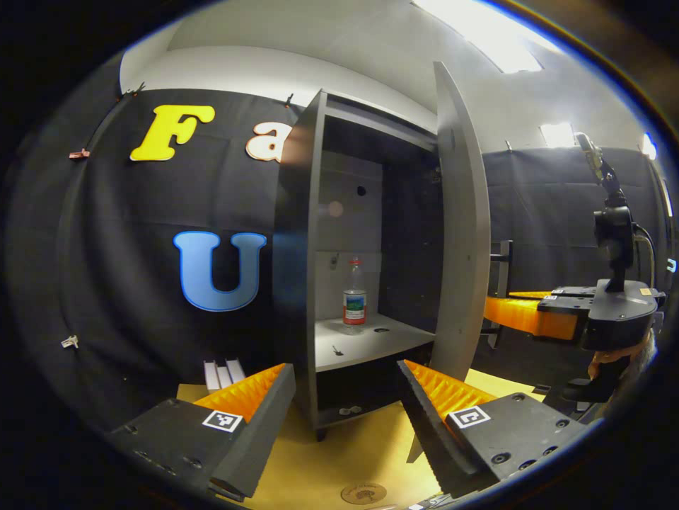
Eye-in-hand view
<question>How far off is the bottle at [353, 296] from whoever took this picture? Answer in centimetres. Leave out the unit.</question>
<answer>59.0</answer>
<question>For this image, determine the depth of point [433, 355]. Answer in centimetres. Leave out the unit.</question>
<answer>52.7</answer>
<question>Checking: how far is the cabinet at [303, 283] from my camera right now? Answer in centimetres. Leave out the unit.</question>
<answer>37.2</answer>
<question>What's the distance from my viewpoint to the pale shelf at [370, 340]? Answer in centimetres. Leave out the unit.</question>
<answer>53.2</answer>
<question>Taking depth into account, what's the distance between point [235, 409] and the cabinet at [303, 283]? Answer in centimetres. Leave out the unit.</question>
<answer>29.5</answer>
